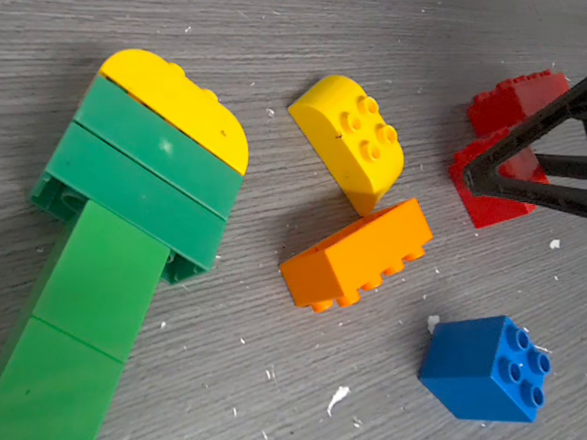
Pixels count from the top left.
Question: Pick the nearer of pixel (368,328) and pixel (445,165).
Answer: Pixel (368,328)

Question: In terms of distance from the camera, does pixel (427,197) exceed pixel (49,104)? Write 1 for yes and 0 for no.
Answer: 1

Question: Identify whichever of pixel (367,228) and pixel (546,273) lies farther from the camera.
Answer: Pixel (546,273)

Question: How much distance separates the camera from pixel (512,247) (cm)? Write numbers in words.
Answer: Thirty-five centimetres

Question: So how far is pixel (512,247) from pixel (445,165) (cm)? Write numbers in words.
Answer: Six centimetres

